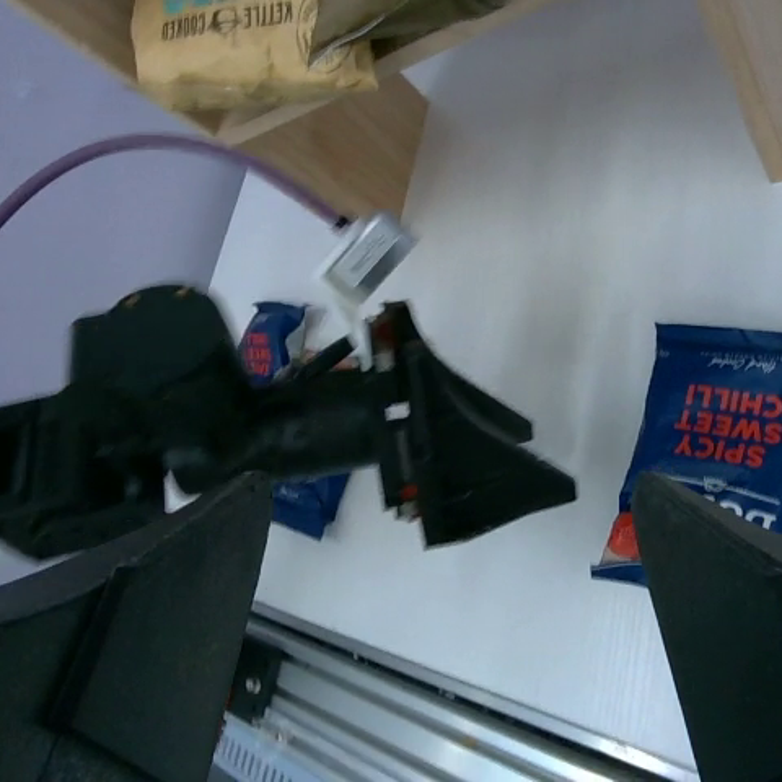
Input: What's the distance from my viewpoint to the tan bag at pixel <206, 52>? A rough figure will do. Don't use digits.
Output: forty-one centimetres
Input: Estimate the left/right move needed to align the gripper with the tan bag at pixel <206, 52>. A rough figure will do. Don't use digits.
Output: sixteen centimetres left
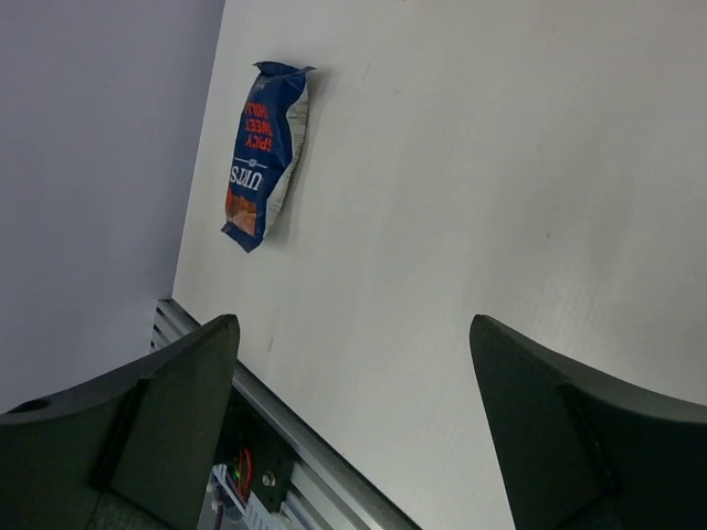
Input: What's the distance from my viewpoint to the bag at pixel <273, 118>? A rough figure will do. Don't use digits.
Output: forty-one centimetres
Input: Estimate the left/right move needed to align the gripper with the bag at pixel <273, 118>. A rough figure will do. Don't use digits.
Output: eight centimetres left
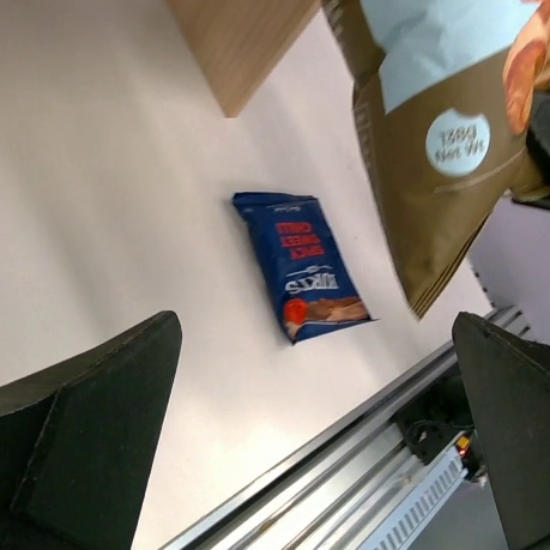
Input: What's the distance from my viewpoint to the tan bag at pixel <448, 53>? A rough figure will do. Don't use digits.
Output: eighteen centimetres
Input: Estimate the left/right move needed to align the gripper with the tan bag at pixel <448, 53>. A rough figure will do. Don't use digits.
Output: five centimetres right
